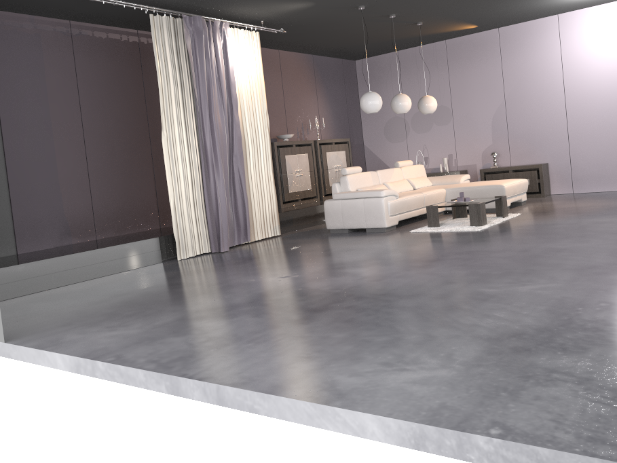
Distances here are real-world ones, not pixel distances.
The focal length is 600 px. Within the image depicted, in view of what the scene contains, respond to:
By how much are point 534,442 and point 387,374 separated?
81 cm

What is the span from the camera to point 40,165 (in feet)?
22.5

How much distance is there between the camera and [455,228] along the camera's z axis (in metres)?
7.11

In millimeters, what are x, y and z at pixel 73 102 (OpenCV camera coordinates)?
(-2853, -1569, 7196)

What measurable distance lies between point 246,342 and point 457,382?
129cm

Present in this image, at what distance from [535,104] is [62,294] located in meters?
8.26

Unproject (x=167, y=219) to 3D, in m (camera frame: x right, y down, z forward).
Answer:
(-1.95, -0.17, 8.34)

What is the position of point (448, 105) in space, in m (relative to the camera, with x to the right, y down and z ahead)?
(2.63, -2.37, 11.21)

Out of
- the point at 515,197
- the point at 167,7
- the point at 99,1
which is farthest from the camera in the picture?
the point at 515,197

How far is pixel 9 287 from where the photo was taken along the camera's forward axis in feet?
18.3

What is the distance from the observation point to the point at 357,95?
40.3 feet

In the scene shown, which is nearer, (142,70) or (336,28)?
(142,70)

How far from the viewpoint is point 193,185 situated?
720 cm

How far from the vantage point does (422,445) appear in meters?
2.14

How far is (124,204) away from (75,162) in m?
0.86

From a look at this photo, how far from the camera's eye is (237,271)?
228 inches

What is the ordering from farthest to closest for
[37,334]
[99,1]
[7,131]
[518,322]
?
[7,131]
[99,1]
[37,334]
[518,322]

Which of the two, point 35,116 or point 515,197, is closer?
point 35,116

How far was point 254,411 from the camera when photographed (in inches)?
103

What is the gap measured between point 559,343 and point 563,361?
236 millimetres

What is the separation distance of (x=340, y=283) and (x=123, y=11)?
14.9ft

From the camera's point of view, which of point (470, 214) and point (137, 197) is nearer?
point (470, 214)

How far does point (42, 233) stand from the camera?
6.89 metres
